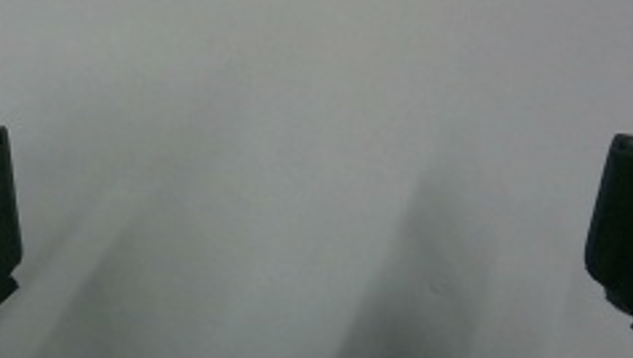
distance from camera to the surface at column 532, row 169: 15 centimetres
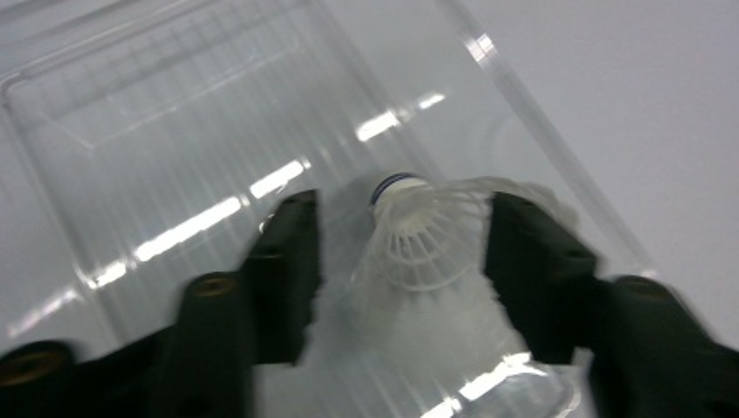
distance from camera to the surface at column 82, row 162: 16 centimetres
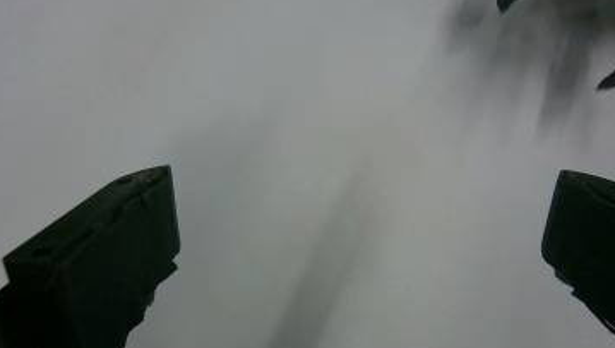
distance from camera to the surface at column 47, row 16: 27 centimetres
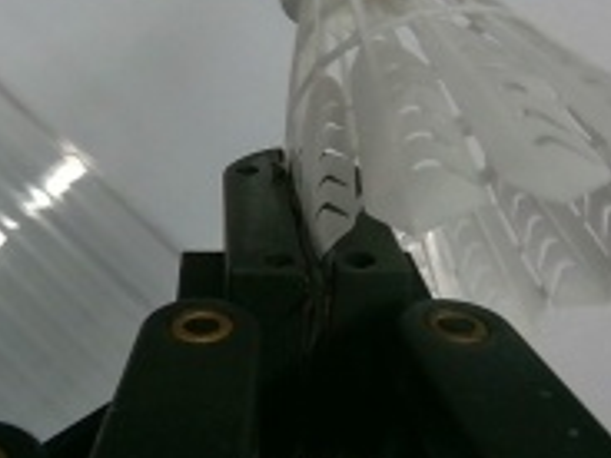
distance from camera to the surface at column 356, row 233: 10 centimetres
